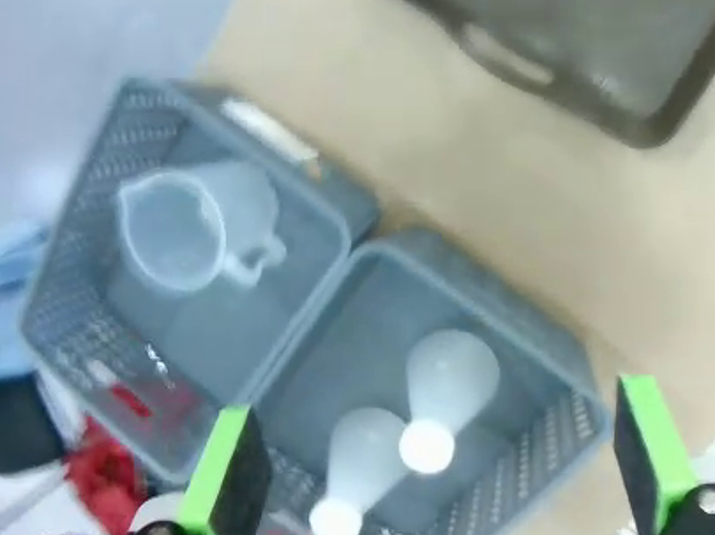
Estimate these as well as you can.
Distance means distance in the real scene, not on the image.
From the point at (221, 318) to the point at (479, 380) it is 26.1 centimeters.
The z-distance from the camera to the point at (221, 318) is 62.7 centimeters.
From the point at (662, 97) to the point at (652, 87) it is 1.2 centimeters.
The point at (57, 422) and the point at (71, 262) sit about 117.5 centimeters from each other.
